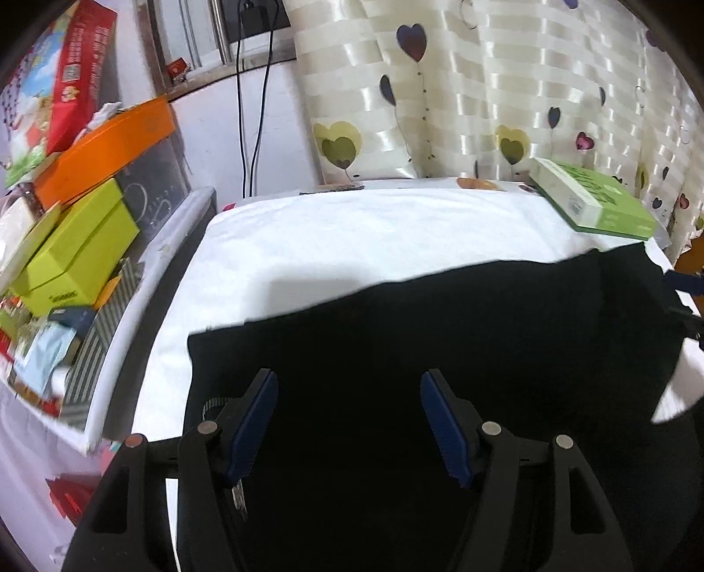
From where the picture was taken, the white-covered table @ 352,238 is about 26.0 cm away.
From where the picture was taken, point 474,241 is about 24.5 cm away.
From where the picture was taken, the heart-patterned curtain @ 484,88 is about 27.7 cm away.
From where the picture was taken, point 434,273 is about 20.4 cm away.
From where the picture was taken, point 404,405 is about 14.4 cm away.
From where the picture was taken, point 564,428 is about 11.9 cm away.
